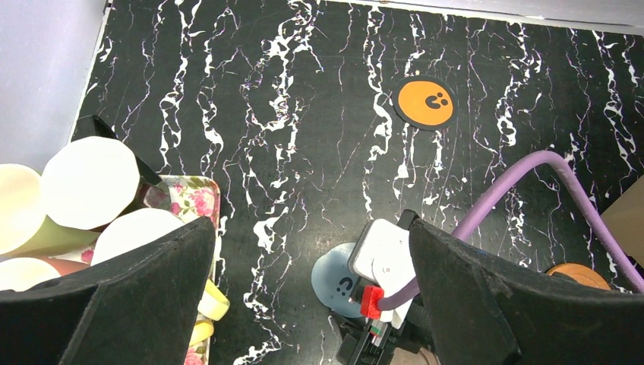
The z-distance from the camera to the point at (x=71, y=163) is 28.4 cm.
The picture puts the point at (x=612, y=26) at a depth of 49.3 cm.
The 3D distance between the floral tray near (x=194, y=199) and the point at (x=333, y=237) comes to 17.3 cm.
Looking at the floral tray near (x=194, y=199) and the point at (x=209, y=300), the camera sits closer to the point at (x=209, y=300).
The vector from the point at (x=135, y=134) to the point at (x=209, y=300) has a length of 25.6 cm.
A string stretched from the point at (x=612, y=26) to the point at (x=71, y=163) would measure 73.0 cm.
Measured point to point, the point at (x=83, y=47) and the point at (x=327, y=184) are 38.0 cm apart.
